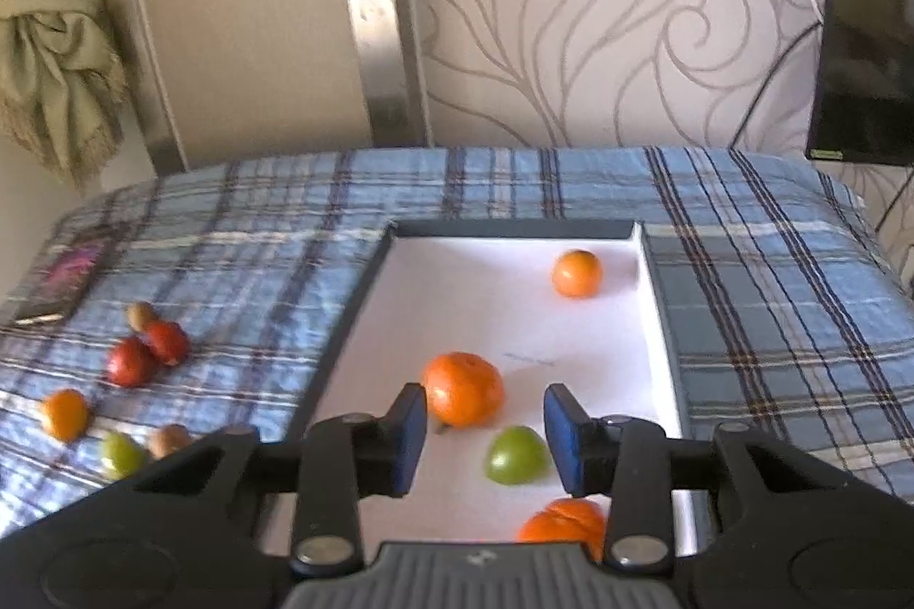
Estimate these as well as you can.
Is the small orange located at (577,272) narrow enough for the fingers, given they open to 1.6cm? no
From the camera's point of view, does the green fruit located at (517,454) need to move closer or farther to get to the small orange located at (577,272)? farther
In this photo, which way must the small orange located at (577,272) travel vertically to reach the green fruit located at (517,454): up or down? down
